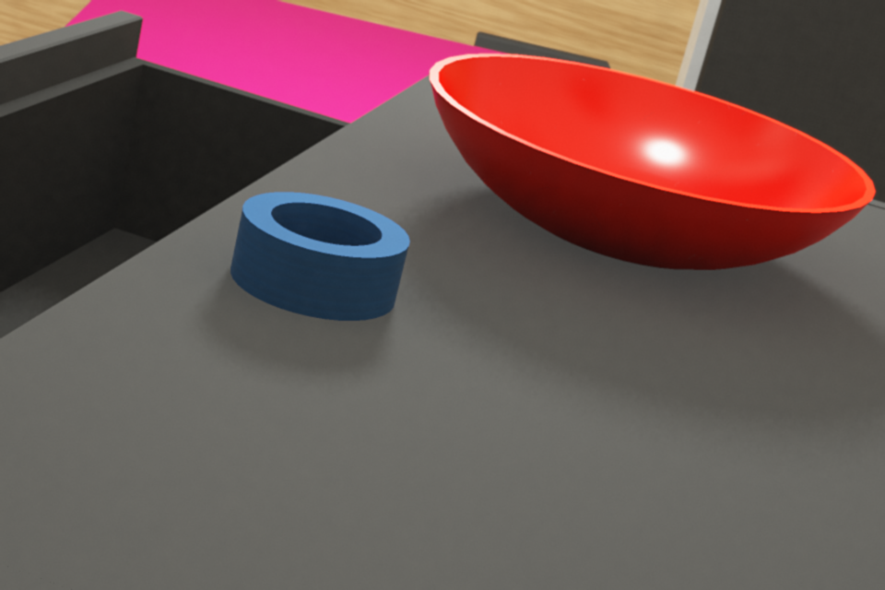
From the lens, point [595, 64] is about two hundred seventy-two centimetres away.
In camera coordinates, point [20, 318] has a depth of sixty-seven centimetres.
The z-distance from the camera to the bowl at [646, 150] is sixty-four centimetres.
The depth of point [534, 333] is forty-seven centimetres.
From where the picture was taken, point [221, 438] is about thirty-seven centimetres away.
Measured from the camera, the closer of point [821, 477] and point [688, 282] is point [821, 477].
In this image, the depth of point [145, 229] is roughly seventy-nine centimetres.
